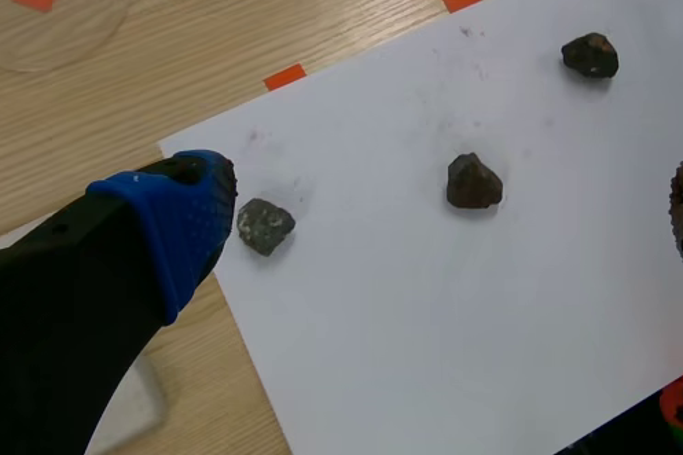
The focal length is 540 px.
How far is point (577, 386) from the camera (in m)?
0.245
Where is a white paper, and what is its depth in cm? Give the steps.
Pixel: (436, 347)
Endpoints: (432, 24), (604, 421)
Size in pixels = √((604 − 432)² + (421 − 24)²) = 433 px
True size ≈ 20.7 cm
Distance from the camera = focal length × true size / size in pixels = 540 × 20.7 / 433 = 25.8 cm
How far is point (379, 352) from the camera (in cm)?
24.1
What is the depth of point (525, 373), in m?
0.245
